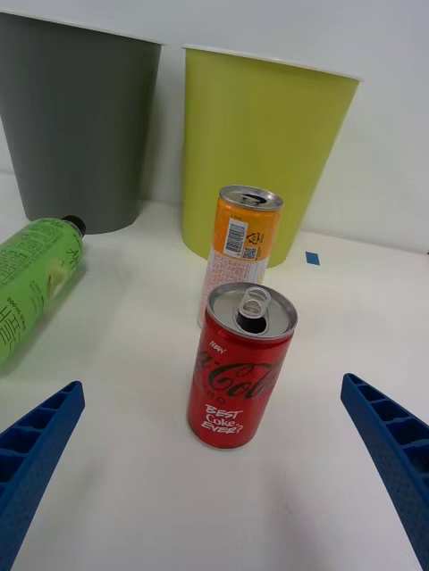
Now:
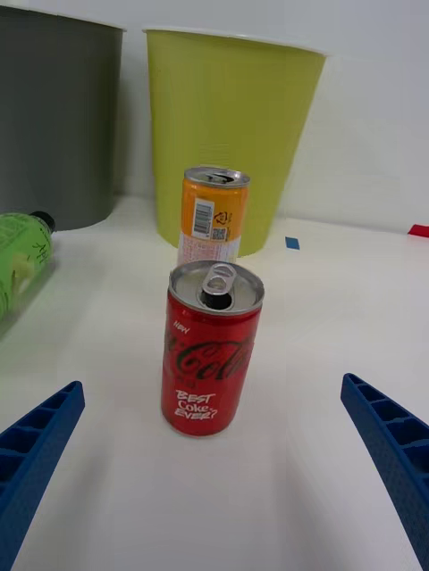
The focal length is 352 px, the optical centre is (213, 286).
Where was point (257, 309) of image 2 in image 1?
[290, 334]
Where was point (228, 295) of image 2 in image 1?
[263, 319]
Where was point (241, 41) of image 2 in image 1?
[280, 65]
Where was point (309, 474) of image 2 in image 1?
[326, 492]
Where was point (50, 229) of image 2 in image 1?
[81, 234]
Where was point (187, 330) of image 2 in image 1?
[223, 350]
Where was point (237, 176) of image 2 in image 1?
[270, 197]
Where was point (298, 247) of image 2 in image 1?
[318, 263]
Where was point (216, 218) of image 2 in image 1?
[249, 238]
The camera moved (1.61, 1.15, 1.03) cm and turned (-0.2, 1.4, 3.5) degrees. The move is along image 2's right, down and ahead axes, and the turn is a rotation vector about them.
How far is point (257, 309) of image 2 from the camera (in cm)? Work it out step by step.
Same point in image 1: (290, 334)
Lens distortion: small
With the camera's turn undone = (290, 334) rotated by (0.2, -1.4, -3.5) degrees = (284, 328)
Parallax in x = 284 - 257 = 27 px
Pixels from centre = 284 - 213 = 71 px
Depth = (focal length * move right - pixels from centre * move ahead) / parallax = (352 * 1.61 - 71 * 1.03) / 27 = (566.72 - 73.13) / 27 = 493.59 / 27 = 18.3 cm
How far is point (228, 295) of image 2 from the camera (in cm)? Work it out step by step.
Same point in image 1: (263, 319)
Lens distortion: small
With the camera's turn undone = (263, 319) rotated by (0.2, -1.4, -3.5) degrees = (256, 315)
Parallax in x = 256 - 228 = 28 px
Pixels from centre = 256 - 213 = 43 px
Depth = (focal length * move right - pixels from centre * move ahead) / parallax = (352 * 1.61 - 43 * 1.03) / 28 = (566.72 - 44.29) / 28 = 522.43 / 28 = 18.7 cm
